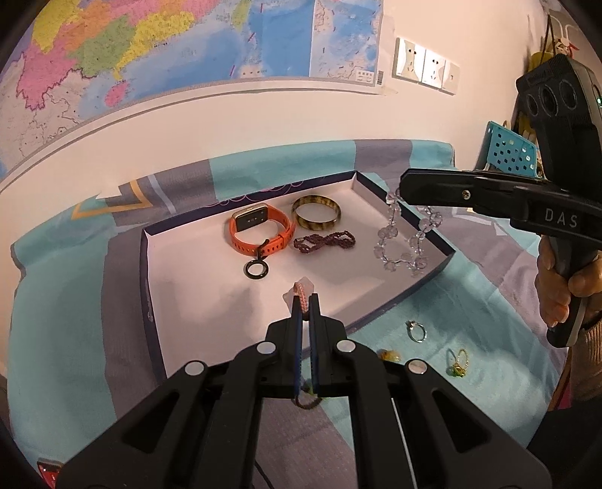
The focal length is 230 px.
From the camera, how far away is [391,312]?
0.645 ft

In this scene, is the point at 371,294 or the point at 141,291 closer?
the point at 141,291

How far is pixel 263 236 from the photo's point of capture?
255 mm

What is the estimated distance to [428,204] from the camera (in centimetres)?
11.7

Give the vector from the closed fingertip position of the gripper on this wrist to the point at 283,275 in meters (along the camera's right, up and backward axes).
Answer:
(-0.018, 0.003, -0.088)

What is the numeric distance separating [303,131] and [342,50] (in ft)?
0.520

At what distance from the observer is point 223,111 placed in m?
0.270

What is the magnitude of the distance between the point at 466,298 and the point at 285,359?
0.232 metres

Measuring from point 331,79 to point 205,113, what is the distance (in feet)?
0.664

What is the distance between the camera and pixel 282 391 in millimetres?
65

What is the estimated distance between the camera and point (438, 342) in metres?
0.173

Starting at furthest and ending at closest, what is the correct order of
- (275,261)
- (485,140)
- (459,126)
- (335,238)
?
(485,140), (459,126), (335,238), (275,261)

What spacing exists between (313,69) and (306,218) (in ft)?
0.763

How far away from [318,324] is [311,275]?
0.424 feet

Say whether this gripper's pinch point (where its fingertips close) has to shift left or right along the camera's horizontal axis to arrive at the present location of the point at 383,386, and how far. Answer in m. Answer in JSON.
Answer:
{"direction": "right", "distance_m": 0.024}

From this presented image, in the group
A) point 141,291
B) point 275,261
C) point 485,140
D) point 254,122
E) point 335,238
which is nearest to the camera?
point 141,291

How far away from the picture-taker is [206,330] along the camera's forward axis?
17.1cm

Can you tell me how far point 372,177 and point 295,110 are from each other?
16.4cm

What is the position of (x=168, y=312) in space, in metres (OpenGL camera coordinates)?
(-0.121, -0.063, -0.177)

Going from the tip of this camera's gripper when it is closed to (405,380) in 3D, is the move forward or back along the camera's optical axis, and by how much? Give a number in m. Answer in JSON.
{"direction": "back", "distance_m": 0.068}

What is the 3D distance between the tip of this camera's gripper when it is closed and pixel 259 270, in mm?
99

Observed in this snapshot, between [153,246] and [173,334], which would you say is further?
[153,246]

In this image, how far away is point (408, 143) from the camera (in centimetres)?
44.7

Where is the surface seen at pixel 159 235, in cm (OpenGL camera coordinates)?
(-16.1, 0.8, -22.5)

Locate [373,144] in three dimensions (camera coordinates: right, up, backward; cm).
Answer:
(13.9, 19.2, -40.9)

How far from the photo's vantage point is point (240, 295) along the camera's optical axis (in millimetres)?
199

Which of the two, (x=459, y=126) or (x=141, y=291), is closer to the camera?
(x=141, y=291)
